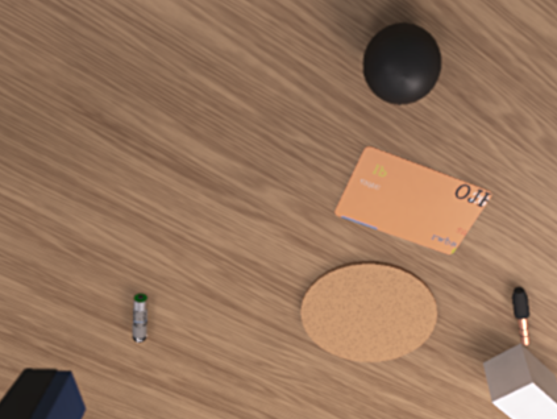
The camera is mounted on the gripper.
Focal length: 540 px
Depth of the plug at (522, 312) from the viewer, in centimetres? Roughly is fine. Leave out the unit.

36

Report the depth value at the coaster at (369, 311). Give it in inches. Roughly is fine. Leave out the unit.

15

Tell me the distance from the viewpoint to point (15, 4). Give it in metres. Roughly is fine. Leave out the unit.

0.30

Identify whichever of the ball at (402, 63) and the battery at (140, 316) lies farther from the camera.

battery

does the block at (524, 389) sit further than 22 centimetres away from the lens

yes

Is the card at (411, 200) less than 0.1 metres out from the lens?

no

